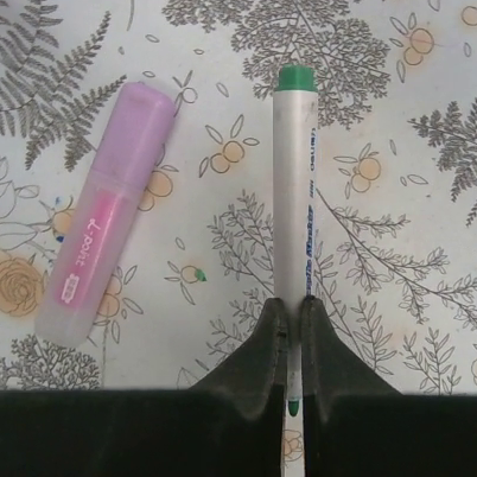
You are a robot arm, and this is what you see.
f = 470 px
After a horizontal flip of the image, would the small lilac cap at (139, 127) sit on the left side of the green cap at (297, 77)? no
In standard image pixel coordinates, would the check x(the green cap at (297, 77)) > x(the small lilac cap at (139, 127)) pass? yes
